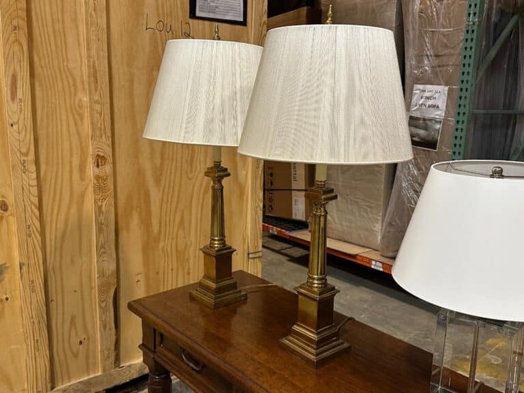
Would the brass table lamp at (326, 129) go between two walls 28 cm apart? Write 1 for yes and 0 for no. 0
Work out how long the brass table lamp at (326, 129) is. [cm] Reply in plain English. The overall length of the brass table lamp at (326, 129) works out to 80.1 cm.
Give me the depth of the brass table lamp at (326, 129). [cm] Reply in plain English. The brass table lamp at (326, 129) has a depth from the camera of 173.4 cm.
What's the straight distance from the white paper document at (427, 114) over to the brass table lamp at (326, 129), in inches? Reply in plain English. From the white paper document at (427, 114) to the brass table lamp at (326, 129) it is 54.3 in.
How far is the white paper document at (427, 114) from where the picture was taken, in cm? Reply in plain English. The white paper document at (427, 114) sits 300.0 cm from the camera.
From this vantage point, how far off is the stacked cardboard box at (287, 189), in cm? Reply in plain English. From the lens, the stacked cardboard box at (287, 189) is about 375.4 cm away.
